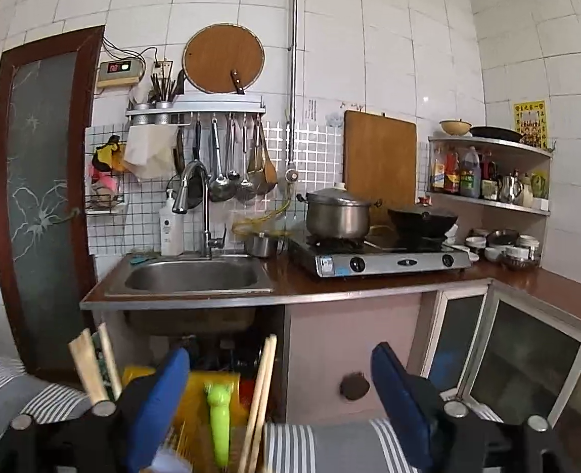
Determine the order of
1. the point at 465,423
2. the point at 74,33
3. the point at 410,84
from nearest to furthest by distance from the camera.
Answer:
the point at 465,423 → the point at 74,33 → the point at 410,84

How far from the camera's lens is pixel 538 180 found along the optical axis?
1.289 m

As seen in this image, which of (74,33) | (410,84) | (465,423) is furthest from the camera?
(410,84)

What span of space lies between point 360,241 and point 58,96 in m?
1.548

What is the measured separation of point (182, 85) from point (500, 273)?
5.466ft

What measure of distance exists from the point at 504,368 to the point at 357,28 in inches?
71.86

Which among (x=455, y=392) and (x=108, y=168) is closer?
(x=108, y=168)

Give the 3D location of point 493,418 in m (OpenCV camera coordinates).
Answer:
(0.328, 0.277, 0.353)

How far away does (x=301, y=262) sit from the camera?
3.720 feet

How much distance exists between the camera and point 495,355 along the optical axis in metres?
1.102

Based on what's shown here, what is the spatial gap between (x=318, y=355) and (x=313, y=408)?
25.6 centimetres

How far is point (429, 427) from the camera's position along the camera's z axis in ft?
0.220

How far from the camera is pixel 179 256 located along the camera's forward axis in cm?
125.5

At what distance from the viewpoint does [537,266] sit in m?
1.328

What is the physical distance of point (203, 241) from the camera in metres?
1.310

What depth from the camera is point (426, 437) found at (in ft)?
0.214

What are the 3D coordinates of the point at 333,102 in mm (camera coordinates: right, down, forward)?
(213, -660, 1427)

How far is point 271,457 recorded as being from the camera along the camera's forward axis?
0.315 meters

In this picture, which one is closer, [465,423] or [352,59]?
[465,423]

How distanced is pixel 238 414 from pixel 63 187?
144.3 cm

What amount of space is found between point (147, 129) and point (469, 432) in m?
1.291

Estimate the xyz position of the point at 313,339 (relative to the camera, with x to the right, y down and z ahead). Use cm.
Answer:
(7.9, 34.5, 101.5)

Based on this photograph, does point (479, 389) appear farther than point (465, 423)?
Yes
